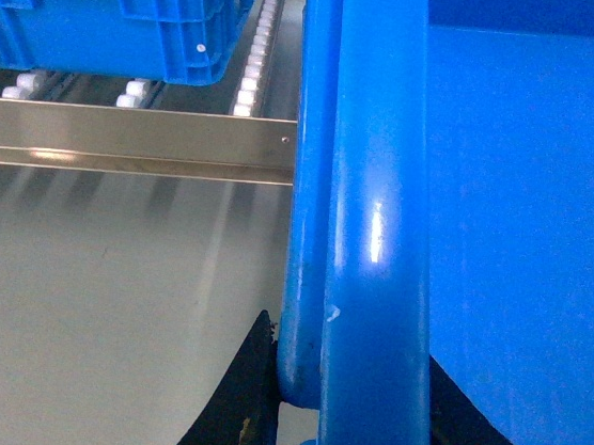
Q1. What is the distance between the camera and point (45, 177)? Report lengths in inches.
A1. 35.5in

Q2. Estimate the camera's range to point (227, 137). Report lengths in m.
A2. 0.513m

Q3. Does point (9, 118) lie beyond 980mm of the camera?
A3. no

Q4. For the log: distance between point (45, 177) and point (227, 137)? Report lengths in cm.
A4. 59.0cm

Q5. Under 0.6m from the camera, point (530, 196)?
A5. yes

